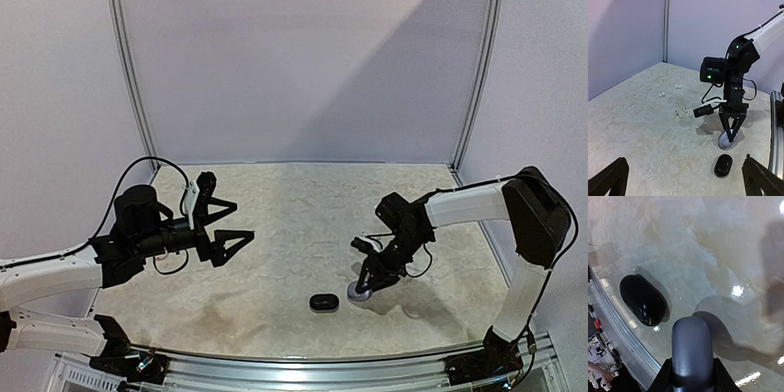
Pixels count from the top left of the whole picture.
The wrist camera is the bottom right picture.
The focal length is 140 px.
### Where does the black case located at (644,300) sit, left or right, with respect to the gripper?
Left

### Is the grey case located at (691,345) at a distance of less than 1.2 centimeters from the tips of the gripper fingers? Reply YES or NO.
NO

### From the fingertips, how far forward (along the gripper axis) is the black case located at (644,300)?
0.045 meters

